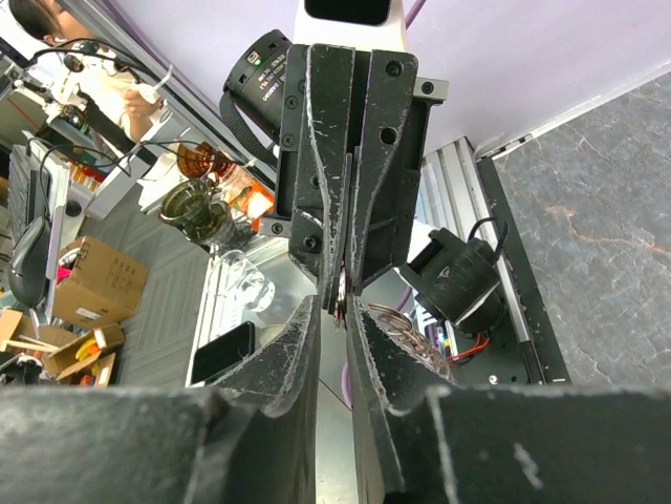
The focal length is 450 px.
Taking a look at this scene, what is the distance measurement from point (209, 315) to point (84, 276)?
2200 millimetres

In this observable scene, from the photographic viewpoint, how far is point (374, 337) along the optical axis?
105 millimetres

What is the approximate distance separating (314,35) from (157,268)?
304.7 centimetres

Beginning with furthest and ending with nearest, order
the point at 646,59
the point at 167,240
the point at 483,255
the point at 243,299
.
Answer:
the point at 167,240, the point at 243,299, the point at 646,59, the point at 483,255

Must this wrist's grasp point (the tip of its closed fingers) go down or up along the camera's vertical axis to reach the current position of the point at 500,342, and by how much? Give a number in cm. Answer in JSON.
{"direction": "down", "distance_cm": 8.5}

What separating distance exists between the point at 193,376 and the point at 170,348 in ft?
5.750

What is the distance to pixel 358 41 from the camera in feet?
0.715

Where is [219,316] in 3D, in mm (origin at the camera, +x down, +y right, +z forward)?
(124, -222, 869)

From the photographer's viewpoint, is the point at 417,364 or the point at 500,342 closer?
the point at 417,364

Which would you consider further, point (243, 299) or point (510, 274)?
point (243, 299)

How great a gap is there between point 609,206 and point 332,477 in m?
0.463

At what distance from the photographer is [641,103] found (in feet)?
1.859

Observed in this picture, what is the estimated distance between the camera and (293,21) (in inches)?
22.49

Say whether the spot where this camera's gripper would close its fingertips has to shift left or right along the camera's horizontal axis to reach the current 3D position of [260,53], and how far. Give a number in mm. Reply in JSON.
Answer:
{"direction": "left", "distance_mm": 46}

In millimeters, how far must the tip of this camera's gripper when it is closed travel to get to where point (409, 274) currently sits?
317

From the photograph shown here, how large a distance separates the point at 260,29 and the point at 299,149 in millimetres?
443

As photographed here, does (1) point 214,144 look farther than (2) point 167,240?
No

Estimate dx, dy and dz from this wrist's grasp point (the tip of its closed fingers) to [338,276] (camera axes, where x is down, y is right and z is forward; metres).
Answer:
(-0.009, 0.002, 0.007)

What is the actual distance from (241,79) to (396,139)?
5.55 inches

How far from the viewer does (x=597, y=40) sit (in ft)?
1.940

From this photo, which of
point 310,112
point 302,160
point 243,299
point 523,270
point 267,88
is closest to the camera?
point 310,112

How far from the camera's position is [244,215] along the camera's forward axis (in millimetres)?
961

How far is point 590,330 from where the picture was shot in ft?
1.529

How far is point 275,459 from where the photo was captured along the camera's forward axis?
2.04 inches

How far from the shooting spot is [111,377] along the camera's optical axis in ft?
8.533

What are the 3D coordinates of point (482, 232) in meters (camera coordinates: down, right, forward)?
(-0.026, 0.200, 0.611)

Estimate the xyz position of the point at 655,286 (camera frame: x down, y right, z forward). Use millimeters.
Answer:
(35, 324, 450)
